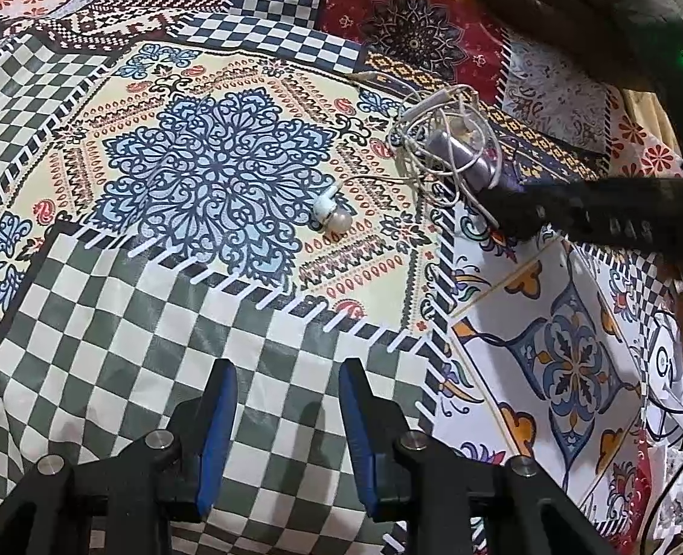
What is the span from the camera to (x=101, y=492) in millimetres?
56

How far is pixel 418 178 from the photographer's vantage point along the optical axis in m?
0.214

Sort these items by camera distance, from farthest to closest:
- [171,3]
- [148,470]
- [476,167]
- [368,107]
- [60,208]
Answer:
[171,3] > [368,107] > [476,167] > [60,208] > [148,470]

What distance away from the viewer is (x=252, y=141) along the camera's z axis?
19.1cm

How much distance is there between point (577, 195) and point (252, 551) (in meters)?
0.209

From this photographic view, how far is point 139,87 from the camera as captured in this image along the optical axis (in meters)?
0.192

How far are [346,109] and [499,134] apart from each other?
0.133m

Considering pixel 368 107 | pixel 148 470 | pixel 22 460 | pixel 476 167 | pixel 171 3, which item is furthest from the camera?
pixel 171 3

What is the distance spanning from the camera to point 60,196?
0.146m

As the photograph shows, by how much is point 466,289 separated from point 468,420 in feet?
0.221

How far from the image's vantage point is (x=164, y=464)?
66 millimetres

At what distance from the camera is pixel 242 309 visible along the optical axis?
0.494 ft

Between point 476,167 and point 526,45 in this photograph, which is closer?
point 476,167

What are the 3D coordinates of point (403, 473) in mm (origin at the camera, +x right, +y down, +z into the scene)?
(15, 43, 73)

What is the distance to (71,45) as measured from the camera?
19.8 cm

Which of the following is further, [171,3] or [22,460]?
[171,3]

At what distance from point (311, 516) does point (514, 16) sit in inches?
18.19

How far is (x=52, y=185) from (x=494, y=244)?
25.3 cm

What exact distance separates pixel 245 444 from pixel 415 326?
0.092 metres

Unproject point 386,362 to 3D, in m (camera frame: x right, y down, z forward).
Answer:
(0.020, 0.037, 0.160)

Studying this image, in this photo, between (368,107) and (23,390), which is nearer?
(23,390)

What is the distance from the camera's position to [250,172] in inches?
7.17

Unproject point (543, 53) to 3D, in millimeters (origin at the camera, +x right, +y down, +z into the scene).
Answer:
(239, -248, 318)
